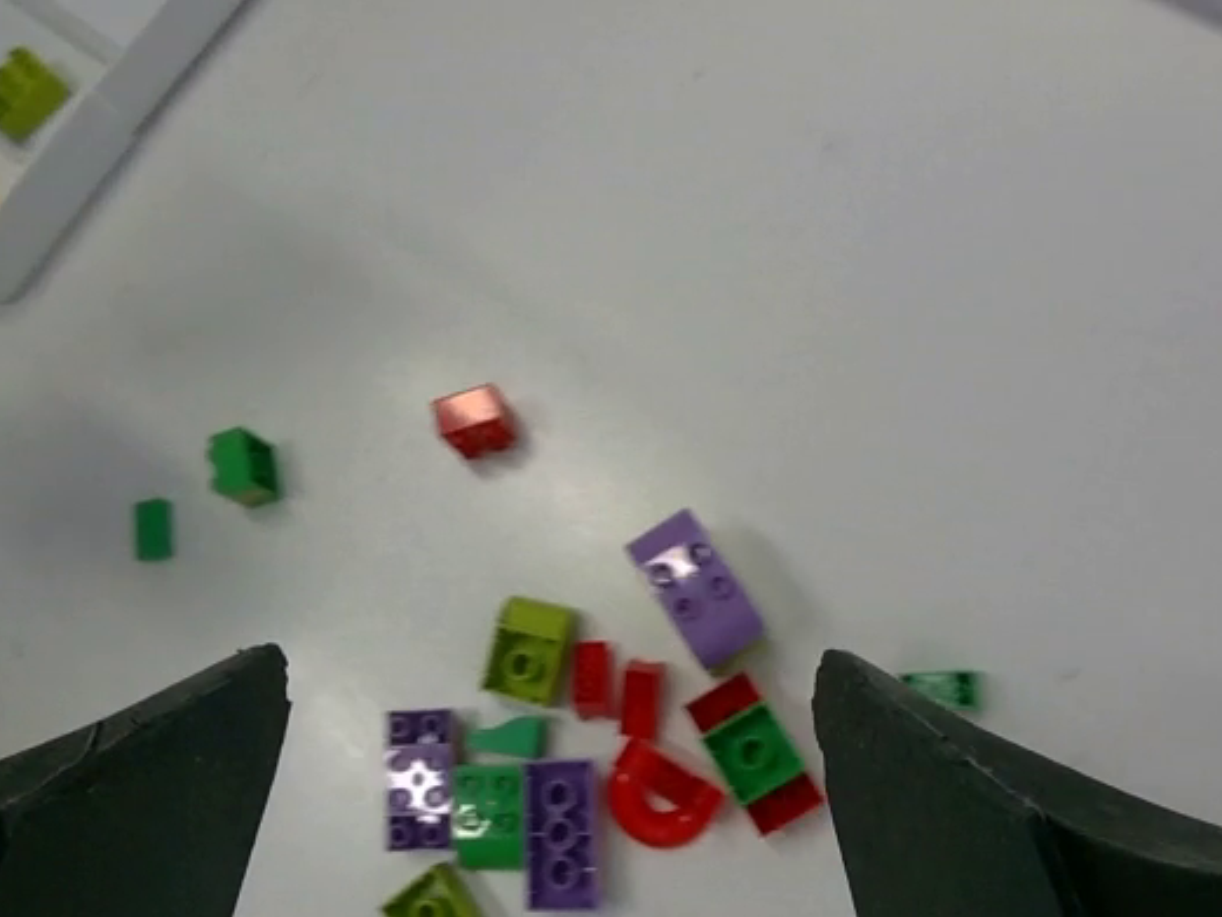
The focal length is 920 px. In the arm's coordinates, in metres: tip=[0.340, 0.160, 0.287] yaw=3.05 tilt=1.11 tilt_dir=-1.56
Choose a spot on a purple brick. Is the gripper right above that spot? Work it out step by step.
Purple brick: pixel (693, 582)
Spot straight below the gripper: (695, 728)
Offset right in the picture ≈ 0.004 m
Offset up in the picture ≈ 0.056 m
Picture right, in the arm's axes = (cos(yaw), sin(yaw)) = (cos(3.05), sin(3.05)) = (-0.996, 0.091)
Picture up, in the arm's axes = (-sin(yaw), cos(yaw)) = (-0.091, -0.996)
Move = offset right × picture right + offset up × picture up = 0.004 × (-0.996, 0.091) + 0.056 × (-0.091, -0.996) = (-0.009, -0.055) m
Target = tip + move = (0.340, 0.160) + (-0.009, -0.055) = (0.331, 0.105) m
Distance to move = √((-0.009)² + (-0.055)²) = 0.056 m
Lined up (within 0.02 m)? 0.056 ≥ 0.02, so no
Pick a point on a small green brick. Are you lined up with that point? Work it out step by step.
Small green brick: pixel (432, 913)
Spot straight below the gripper: (695, 728)
Offset right in the picture ≈ -0.118 m
Offset up in the picture ≈ -0.079 m
Picture right, in the arm's axes = (cos(yaw), sin(yaw)) = (cos(3.05), sin(3.05)) = (-0.996, 0.091)
Picture up, in the arm's axes = (-sin(yaw), cos(yaw)) = (-0.091, -0.996)
Move = offset right × picture right + offset up × picture up = -0.118 × (-0.996, 0.091) + (-0.079) × (-0.091, -0.996) = (0.125, 0.068) m
Target = tip + move = (0.340, 0.160) + (0.125, 0.068) = (0.465, 0.228) m
Distance to move = √(0.125² + 0.068²) = 0.142 m
Lined up (within 0.02 m)? 0.142 ≥ 0.02, so no
